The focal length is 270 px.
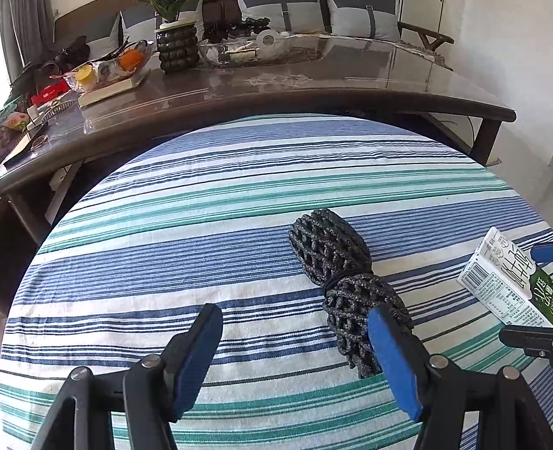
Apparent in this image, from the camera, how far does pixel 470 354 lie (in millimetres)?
140

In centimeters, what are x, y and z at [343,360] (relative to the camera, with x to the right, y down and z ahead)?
(4.1, 8.6, 15.1)

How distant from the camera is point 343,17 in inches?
54.78

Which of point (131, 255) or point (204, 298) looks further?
point (131, 255)

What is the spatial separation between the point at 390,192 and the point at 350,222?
0.069 meters

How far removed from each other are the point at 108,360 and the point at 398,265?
0.774 ft

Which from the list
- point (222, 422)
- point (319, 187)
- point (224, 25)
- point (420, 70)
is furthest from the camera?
point (420, 70)

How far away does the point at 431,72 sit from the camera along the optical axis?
1.951 ft

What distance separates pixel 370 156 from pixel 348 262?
0.199m

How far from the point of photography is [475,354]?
0.456 ft

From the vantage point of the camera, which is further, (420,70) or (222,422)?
(420,70)

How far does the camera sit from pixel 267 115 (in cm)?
38.7

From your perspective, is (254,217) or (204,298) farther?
(254,217)

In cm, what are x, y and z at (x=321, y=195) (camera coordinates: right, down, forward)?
(4.4, -2.9, 25.9)

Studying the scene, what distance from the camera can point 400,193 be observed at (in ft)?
0.859

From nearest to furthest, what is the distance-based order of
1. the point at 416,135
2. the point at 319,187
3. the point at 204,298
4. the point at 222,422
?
the point at 222,422
the point at 204,298
the point at 319,187
the point at 416,135

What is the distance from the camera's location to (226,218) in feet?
0.785

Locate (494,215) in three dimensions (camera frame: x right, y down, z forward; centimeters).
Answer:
(25.6, -1.4, 23.8)

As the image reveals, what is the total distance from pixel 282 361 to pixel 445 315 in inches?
4.99

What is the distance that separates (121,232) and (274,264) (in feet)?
0.508

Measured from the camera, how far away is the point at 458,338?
0.151m

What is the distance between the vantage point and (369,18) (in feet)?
4.523

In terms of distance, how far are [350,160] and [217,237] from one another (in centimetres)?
18.0
